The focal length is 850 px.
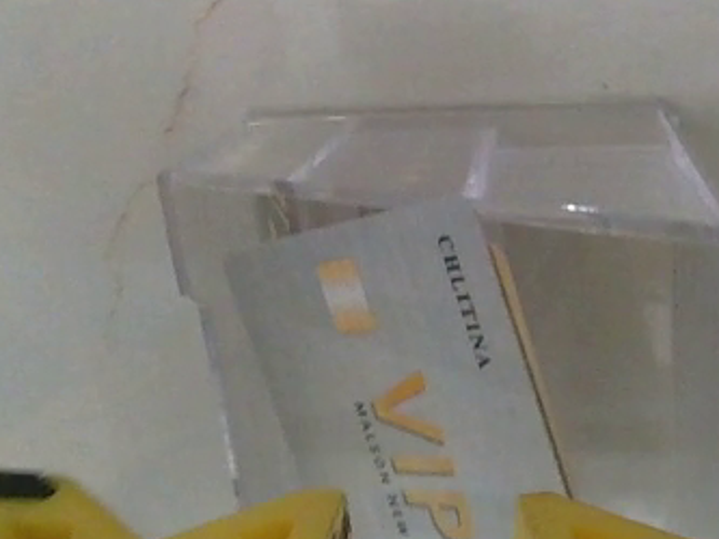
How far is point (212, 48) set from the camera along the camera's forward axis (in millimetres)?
191

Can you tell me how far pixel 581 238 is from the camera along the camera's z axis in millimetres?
152

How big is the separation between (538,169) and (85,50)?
0.124 m

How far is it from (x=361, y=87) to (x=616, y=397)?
80mm

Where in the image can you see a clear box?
[640,292]

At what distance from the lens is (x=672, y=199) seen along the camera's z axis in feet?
0.465

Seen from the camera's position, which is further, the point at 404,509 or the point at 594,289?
the point at 594,289

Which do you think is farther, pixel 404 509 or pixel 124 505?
pixel 124 505

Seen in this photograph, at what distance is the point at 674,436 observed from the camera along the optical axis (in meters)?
0.159

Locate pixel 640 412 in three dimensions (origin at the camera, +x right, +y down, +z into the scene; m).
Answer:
(0.054, 0.027, 0.160)

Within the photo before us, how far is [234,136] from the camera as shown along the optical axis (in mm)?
197

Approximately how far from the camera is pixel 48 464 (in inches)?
11.28

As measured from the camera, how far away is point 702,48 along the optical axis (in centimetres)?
13.6

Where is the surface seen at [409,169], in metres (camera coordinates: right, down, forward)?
(0.009, -0.018, 0.151)

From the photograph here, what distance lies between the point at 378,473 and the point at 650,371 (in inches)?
2.37

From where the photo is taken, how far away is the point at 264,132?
19.1 cm

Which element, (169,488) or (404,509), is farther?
(169,488)
